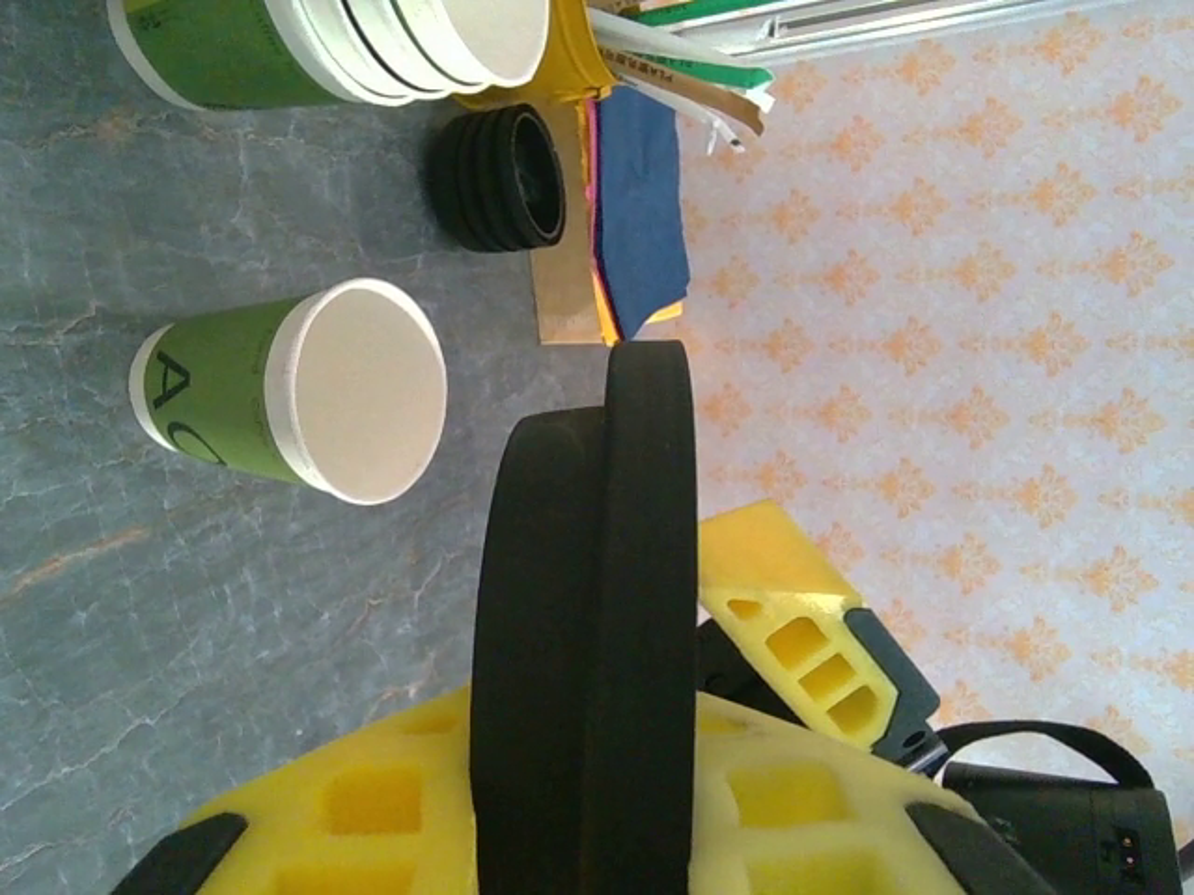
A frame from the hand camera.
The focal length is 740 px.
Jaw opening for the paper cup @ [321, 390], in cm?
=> 7.1
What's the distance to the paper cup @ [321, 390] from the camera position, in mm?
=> 265
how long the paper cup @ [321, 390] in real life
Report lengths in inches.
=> 4.8
